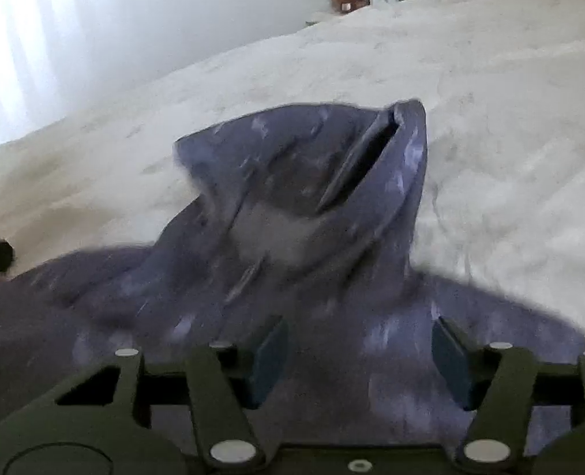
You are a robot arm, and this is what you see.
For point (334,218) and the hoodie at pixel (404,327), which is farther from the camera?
point (334,218)
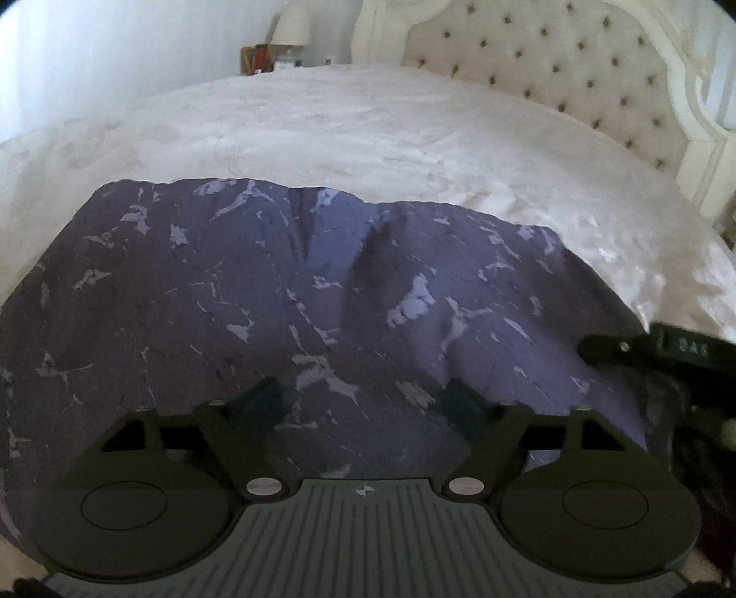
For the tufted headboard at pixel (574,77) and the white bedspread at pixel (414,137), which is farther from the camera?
the tufted headboard
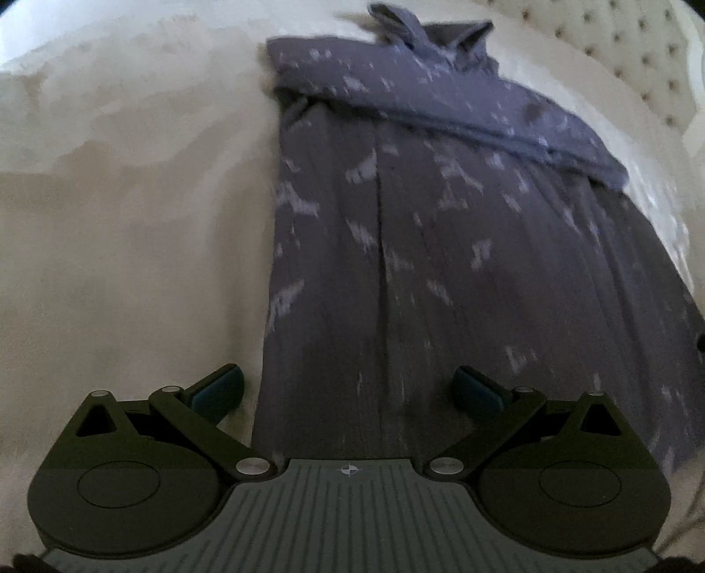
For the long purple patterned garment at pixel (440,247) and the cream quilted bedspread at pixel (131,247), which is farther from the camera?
the long purple patterned garment
